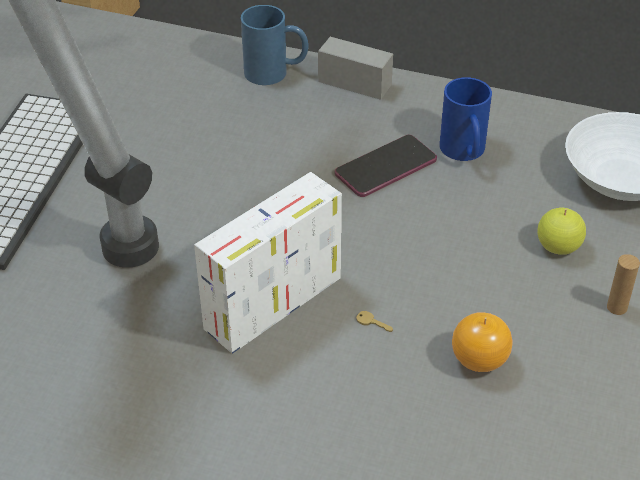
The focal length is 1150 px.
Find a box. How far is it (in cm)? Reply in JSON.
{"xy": [269, 261], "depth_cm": 140.5}
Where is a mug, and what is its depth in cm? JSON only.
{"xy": [267, 44], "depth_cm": 180.1}
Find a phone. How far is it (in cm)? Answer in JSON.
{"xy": [385, 165], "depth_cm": 170.1}
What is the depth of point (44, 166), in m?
1.693
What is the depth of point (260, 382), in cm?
142.2
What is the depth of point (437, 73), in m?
3.110
